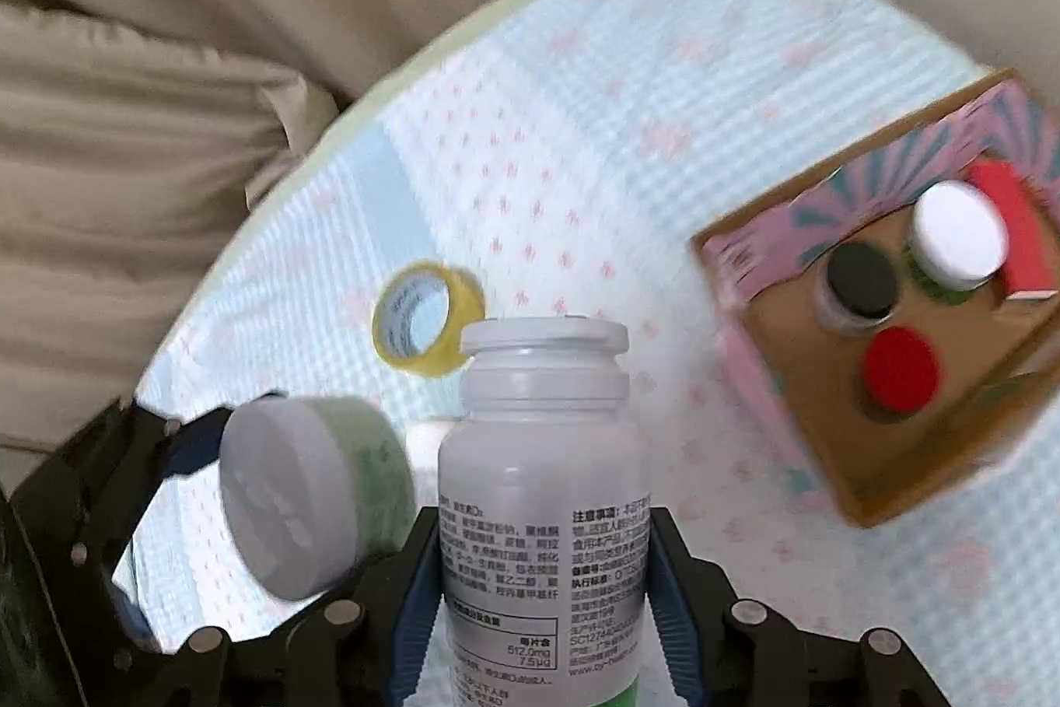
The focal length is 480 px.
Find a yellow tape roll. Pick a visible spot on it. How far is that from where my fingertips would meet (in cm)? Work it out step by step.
Where the fingertips would meet: pixel (543, 527), depth ≈ 12.9 cm
Yellow tape roll: pixel (425, 320), depth ≈ 42.1 cm
Ahead = object depth − fingertip depth = 42.1 − 12.9 = 29.2 cm
Right of the fingertips ≈ -10.5 cm
Down from the fingertips ≈ -10.4 cm
Distance = √(ahead² + right² + down²) = √(29.2² + (-10.5)² + (-10.4)²) = 32.7 cm
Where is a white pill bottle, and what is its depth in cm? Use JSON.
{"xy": [541, 530], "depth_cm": 8.9}
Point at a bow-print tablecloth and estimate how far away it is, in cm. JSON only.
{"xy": [580, 126], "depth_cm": 39.2}
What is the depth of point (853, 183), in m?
0.216
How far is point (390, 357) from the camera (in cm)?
39.1
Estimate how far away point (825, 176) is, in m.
0.208
